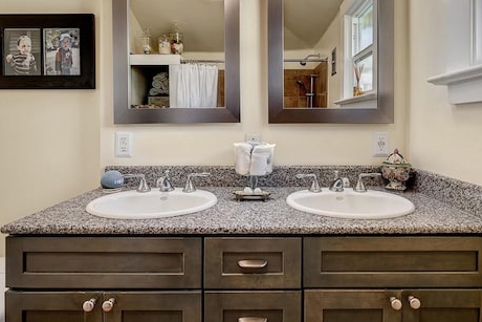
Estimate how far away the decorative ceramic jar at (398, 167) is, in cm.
133.8
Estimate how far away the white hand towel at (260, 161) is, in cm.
129.7
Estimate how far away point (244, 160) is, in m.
1.306
